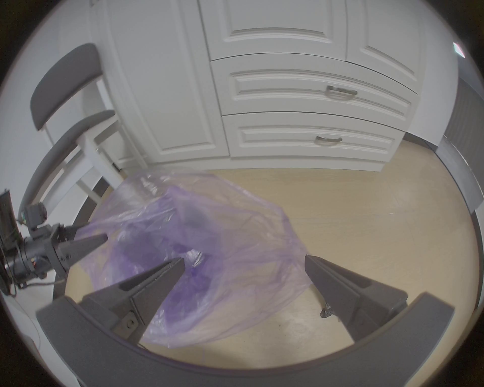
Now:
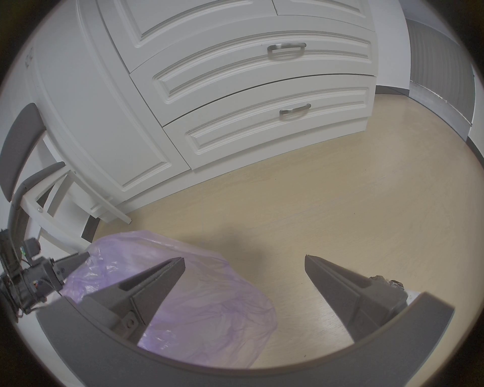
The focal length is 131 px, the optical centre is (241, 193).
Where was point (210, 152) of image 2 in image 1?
[251, 148]
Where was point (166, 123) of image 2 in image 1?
[226, 113]
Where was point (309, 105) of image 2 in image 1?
[341, 139]
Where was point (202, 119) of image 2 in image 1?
[256, 122]
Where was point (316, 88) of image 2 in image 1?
[352, 128]
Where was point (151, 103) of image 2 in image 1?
[220, 93]
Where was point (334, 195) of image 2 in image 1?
[334, 214]
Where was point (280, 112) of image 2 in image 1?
[317, 137]
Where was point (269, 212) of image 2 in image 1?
[283, 210]
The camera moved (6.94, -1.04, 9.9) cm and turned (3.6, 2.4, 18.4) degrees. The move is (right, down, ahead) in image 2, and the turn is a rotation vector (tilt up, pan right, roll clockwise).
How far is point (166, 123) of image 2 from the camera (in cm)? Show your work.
In image 1: (226, 113)
Lens distortion: too large to triangulate
Depth ~ 31.9 cm
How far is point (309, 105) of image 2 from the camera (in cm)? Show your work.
In image 1: (341, 139)
Lens distortion: too large to triangulate
Depth ~ 33.8 cm
